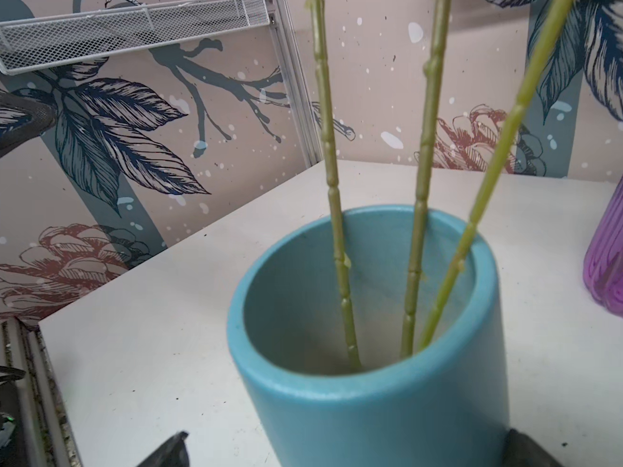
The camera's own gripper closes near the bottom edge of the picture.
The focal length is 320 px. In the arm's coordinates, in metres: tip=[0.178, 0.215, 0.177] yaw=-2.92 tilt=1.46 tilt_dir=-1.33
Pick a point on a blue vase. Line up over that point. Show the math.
Blue vase: pixel (386, 439)
Where the gripper would land: below the picture
Offset right in the picture ≈ 0.015 m
Offset up in the picture ≈ -0.016 m (as if seen from straight overhead; perspective puts the point's pixel above the landing spot)
Picture right, in the arm's axes = (cos(yaw), sin(yaw)) = (cos(-2.92), sin(-2.92)) = (-0.976, -0.220)
Picture up, in the arm's axes = (-sin(yaw), cos(yaw)) = (0.220, -0.976)
Move = offset right × picture right + offset up × picture up = 0.015 × (-0.976, -0.220) + (-0.016) × (0.220, -0.976) = (-0.018, 0.012) m
Goal = tip + move = (0.178, 0.215) + (-0.018, 0.012) = (0.160, 0.227) m
Length of the move = √((-0.018)² + 0.012²) = 0.022 m
Lined up before the move (within 0.02 m)? 0.022 ≥ 0.02, so no
